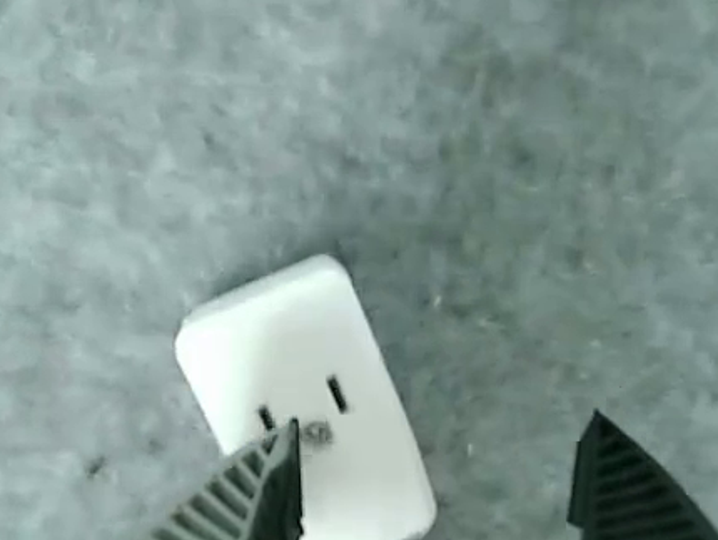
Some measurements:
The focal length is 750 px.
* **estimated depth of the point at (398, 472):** 4.9 in
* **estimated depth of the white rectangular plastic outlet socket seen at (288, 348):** 4.7 in
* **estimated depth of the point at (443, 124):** 5.4 in
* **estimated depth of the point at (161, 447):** 5.4 in
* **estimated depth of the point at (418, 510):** 4.9 in
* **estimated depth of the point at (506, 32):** 5.3 in
